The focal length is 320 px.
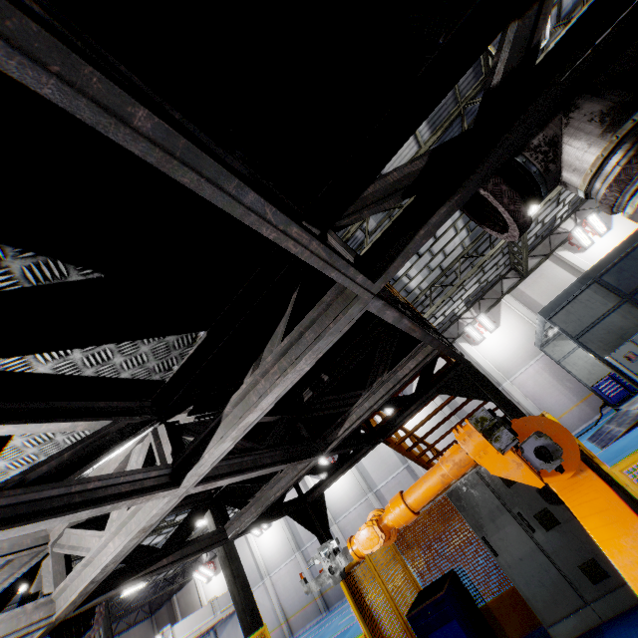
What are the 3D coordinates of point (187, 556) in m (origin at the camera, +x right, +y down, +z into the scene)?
(-1.63, 2.96, 3.97)

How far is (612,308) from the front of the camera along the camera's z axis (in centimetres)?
1051

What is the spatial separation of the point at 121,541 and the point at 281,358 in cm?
212

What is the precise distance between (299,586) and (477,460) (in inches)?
1167

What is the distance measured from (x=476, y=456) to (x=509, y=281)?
22543 mm

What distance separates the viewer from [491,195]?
66.3 inches

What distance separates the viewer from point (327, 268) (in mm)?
1481

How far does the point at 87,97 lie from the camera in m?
0.66

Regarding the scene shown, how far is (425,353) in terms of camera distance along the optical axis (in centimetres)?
362

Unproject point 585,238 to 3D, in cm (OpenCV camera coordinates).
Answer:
(1579, -475, 1889)

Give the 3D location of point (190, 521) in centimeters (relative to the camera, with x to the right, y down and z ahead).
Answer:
(-175, 277, 436)

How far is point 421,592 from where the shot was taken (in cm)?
564

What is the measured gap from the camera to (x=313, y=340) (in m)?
2.00

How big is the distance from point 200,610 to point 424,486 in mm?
32809

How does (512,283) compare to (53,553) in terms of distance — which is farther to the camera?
(512,283)

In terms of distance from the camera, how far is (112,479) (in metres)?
2.05

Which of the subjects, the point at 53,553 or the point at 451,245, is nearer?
the point at 53,553

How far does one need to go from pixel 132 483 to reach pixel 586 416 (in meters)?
22.6

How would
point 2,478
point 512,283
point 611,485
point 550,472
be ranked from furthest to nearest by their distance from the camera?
point 512,283, point 611,485, point 2,478, point 550,472

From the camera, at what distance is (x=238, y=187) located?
0.98m

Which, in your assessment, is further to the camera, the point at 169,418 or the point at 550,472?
the point at 169,418

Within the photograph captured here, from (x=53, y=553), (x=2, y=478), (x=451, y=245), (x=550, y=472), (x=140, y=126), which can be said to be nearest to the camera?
(x=140, y=126)

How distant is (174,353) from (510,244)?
19.9 metres
